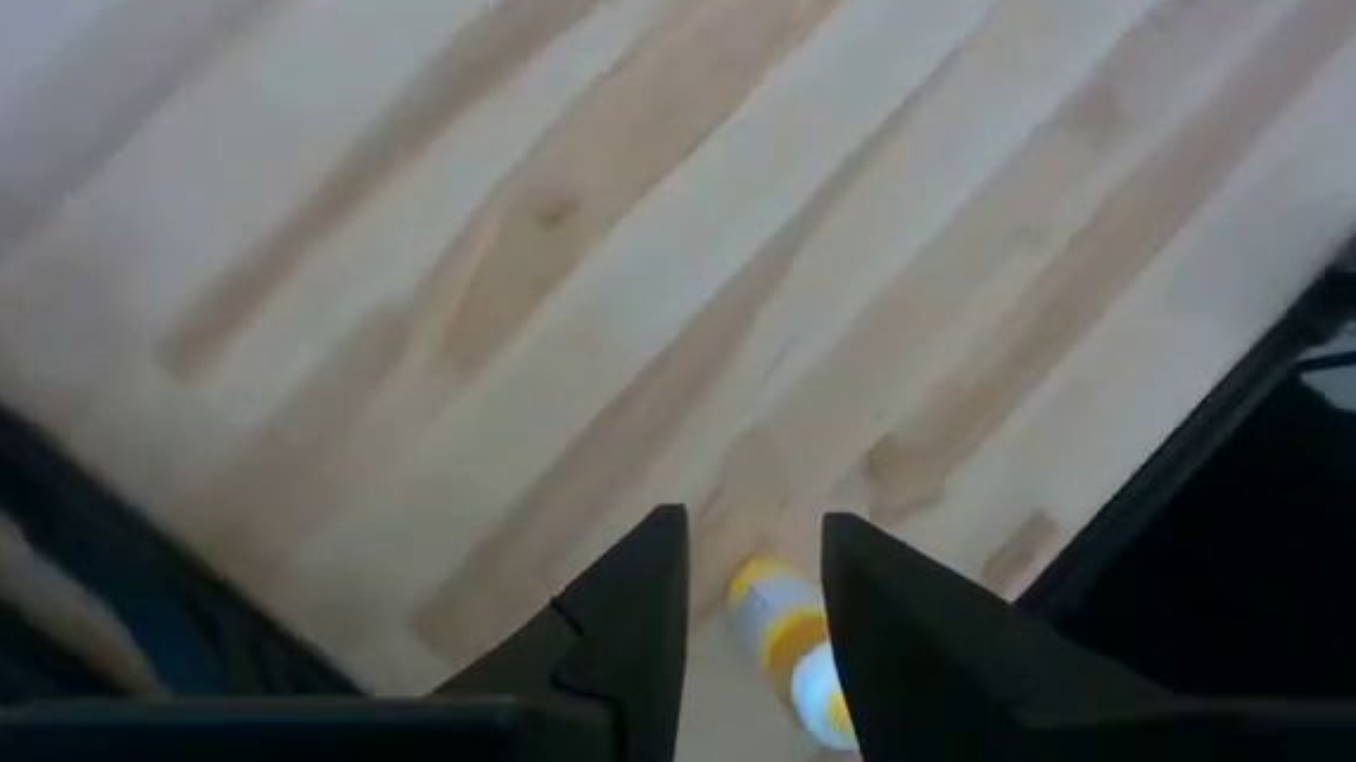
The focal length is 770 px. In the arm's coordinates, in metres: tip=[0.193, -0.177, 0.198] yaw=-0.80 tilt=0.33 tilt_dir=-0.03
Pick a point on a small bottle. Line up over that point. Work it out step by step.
Small bottle: at (777, 608)
Where the gripper would land: (595, 396)
Offset right in the image ≈ 0.055 m
Offset up in the image ≈ -0.069 m
Image right, in the arm's axes = (cos(yaw), sin(yaw)) = (cos(-0.80), sin(-0.80)) = (0.697, -0.717)
Image up, in the arm's axes = (-sin(yaw), cos(yaw)) = (0.717, 0.697)
Move = offset right × image right + offset up × image up = 0.055 × (0.697, -0.717) + (-0.069) × (0.717, 0.697) = (-0.011, -0.088) m
Target = tip + move = (0.193, -0.177) + (-0.011, -0.088) = (0.182, -0.265) m
Distance to move = √((-0.011)² + (-0.088)²) = 0.089 m
Already lined up (within 0.02 m)? 0.089 ≥ 0.02, so no
